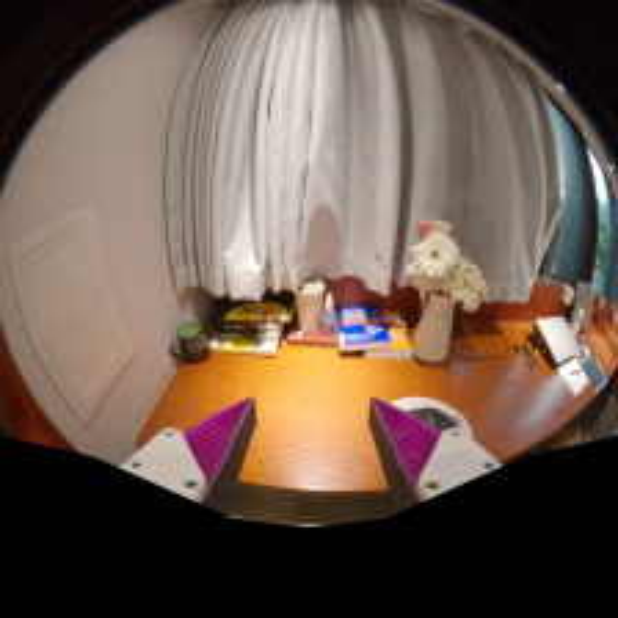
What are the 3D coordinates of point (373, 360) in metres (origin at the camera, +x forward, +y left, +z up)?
(0.672, -0.186, -0.150)

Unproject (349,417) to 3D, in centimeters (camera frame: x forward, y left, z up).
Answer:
(50.5, -9.0, -24.9)

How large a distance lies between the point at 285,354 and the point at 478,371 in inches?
23.82

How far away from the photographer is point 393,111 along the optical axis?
40.5 centimetres

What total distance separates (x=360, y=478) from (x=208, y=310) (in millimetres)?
745

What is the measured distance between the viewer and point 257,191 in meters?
0.495

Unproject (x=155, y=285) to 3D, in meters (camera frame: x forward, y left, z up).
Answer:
(0.538, 0.403, 0.059)

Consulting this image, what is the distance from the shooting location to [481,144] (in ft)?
1.479

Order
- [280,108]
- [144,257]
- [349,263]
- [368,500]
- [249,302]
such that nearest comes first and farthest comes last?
[280,108], [144,257], [349,263], [249,302], [368,500]

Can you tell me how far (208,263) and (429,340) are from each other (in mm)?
646

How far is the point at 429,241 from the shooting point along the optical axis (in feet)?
1.652

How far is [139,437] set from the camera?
0.410m

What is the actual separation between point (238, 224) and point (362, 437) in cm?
56.9

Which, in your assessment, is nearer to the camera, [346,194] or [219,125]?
[219,125]

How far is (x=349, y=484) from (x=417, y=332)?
0.469m

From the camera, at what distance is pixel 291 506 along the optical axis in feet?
2.828

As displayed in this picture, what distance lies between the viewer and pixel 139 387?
0.460 m

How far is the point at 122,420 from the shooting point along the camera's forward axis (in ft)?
1.227

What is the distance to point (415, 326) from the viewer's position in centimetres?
79.0

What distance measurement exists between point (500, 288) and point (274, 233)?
712 millimetres

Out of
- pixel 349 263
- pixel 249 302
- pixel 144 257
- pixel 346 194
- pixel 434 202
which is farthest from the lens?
pixel 249 302

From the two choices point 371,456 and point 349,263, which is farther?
point 349,263

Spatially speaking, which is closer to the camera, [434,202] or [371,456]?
[371,456]
